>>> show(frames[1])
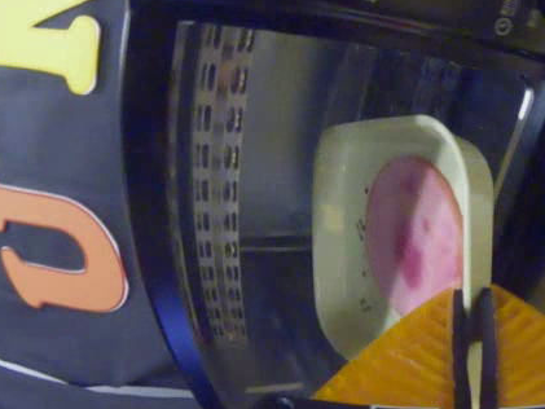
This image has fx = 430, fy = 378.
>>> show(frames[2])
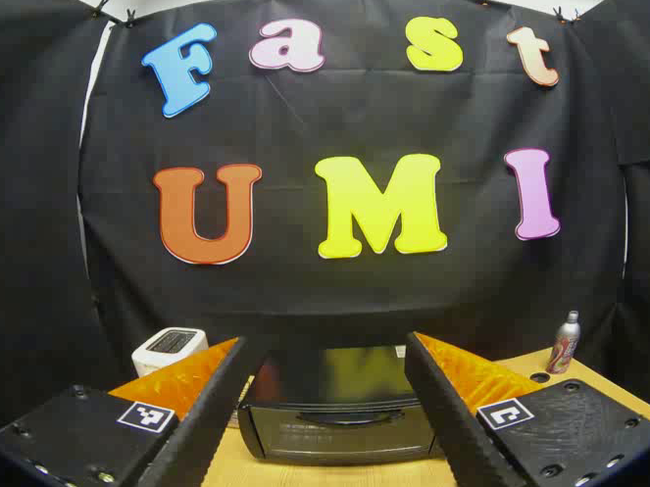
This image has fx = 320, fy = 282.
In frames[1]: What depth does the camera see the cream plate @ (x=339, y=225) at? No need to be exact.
26 cm
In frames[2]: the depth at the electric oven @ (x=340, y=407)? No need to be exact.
35 cm
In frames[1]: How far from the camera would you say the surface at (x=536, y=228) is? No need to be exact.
18 cm
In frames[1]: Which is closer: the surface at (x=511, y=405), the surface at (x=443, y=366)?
the surface at (x=511, y=405)
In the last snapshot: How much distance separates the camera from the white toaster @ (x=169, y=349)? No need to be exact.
55 cm
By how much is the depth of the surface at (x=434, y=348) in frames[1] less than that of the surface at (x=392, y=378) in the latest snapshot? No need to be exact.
31 cm
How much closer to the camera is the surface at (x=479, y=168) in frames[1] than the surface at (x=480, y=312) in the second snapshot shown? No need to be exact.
62 cm
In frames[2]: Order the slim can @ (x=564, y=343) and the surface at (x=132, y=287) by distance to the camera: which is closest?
the slim can @ (x=564, y=343)
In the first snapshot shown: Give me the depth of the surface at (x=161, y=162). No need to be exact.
12 cm
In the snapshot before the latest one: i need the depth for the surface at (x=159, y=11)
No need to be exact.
9 cm
